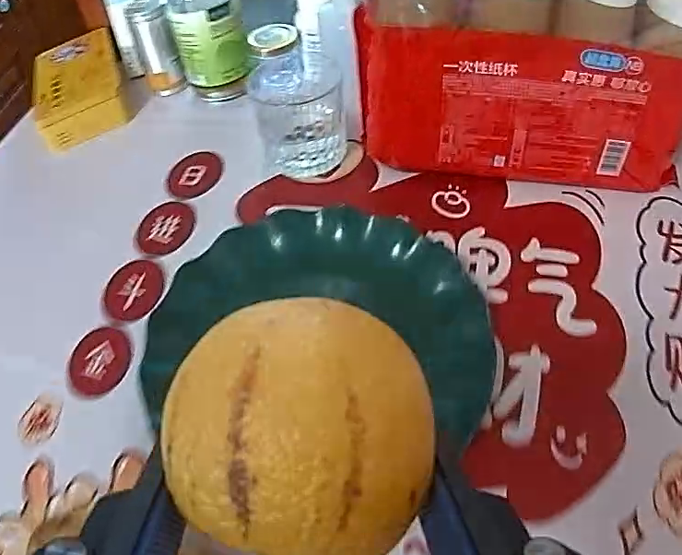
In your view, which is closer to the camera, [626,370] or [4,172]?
[626,370]

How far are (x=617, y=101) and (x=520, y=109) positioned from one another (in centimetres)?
8.0

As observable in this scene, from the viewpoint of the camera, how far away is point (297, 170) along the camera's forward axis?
49.9 cm

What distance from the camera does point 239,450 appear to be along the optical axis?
0.088m

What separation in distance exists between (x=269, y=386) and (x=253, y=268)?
0.339m

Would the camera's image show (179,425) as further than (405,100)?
No

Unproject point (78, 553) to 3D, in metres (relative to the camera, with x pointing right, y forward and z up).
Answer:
(-0.039, 0.072, -0.042)

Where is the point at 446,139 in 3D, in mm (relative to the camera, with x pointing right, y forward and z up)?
(87, 449, 113)

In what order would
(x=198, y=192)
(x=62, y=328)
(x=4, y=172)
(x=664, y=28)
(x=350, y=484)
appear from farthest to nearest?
(x=4, y=172) > (x=198, y=192) > (x=62, y=328) > (x=664, y=28) > (x=350, y=484)

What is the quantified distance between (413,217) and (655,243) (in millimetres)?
214

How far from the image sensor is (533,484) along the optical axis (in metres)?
0.329

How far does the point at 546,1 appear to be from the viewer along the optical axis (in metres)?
0.346

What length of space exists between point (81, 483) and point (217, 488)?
1.060ft

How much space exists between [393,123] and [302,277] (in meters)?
0.147

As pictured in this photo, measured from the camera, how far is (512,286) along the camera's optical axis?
0.418 m

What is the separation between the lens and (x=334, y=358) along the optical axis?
0.312 feet

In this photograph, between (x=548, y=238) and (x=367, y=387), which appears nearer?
(x=367, y=387)

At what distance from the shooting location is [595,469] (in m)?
0.329

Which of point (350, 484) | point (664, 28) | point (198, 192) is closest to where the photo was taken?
point (350, 484)

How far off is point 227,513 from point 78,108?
1.859 feet

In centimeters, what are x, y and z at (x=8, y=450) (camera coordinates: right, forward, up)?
(-25.3, 36.3, -13.2)

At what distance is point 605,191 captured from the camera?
468mm

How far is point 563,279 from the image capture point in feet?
1.368
